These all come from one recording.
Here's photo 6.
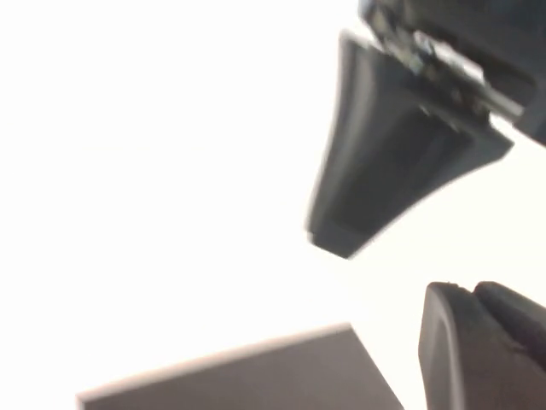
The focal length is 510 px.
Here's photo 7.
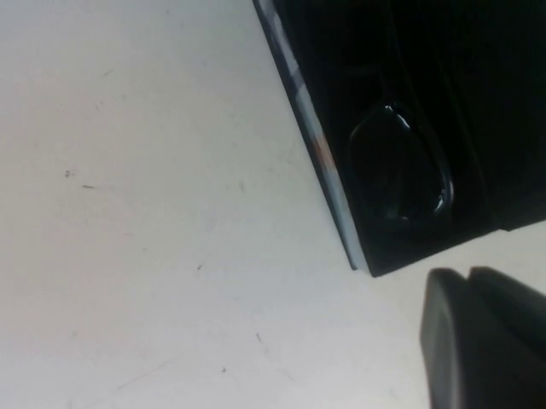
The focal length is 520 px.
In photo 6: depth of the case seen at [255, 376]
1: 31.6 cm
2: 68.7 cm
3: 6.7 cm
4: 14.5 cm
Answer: 1
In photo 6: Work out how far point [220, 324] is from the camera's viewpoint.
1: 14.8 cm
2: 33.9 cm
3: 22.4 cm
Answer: 2
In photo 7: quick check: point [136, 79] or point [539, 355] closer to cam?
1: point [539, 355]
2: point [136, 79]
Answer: 1
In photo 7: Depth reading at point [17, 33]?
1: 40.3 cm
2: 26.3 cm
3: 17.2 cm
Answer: 2
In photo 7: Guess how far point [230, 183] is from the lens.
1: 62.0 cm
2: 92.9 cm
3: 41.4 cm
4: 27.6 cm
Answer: 4
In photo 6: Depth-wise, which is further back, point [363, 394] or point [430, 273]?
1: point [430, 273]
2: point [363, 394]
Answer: 1
